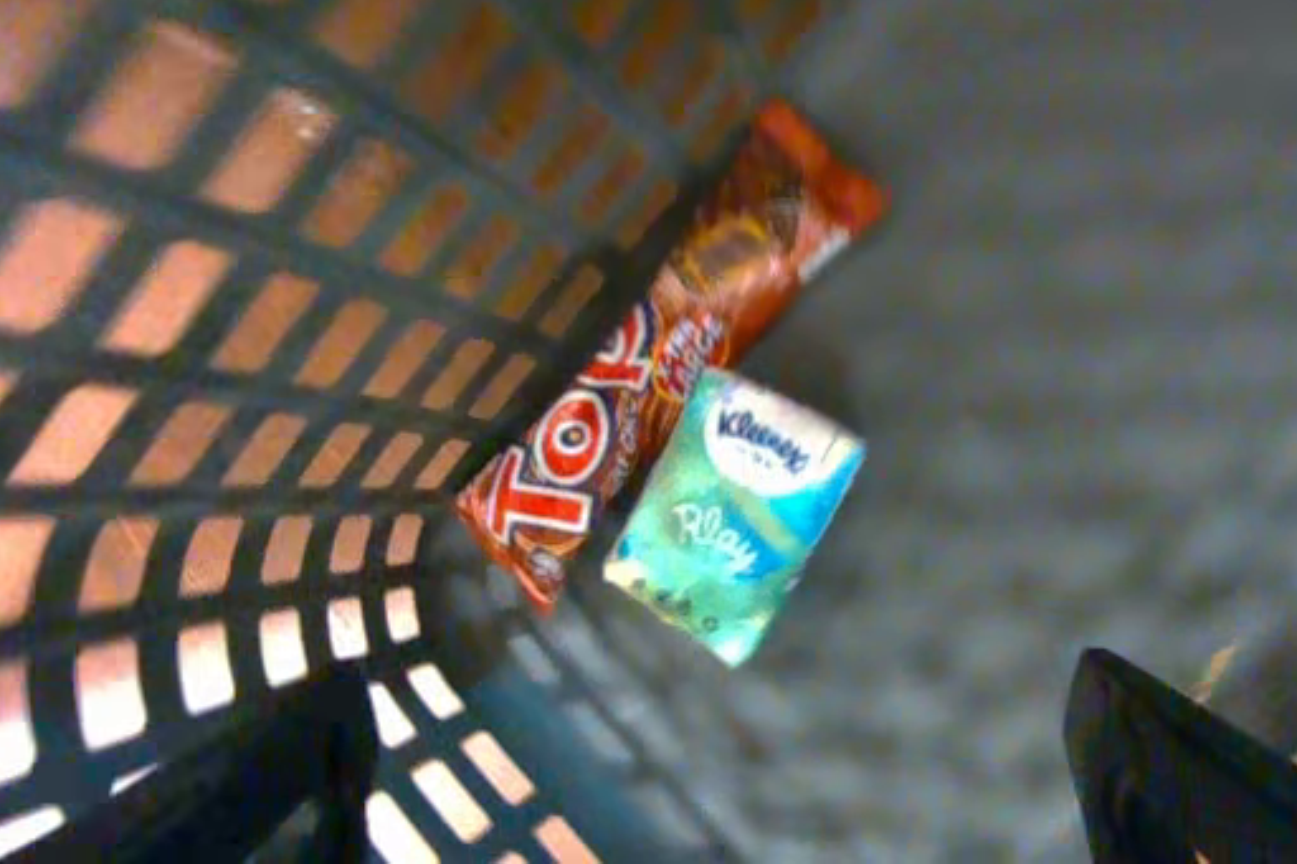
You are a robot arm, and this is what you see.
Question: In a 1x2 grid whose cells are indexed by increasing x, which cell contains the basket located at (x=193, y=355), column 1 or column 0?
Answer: Column 0.

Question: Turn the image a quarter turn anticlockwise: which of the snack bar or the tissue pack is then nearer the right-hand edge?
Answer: The tissue pack.

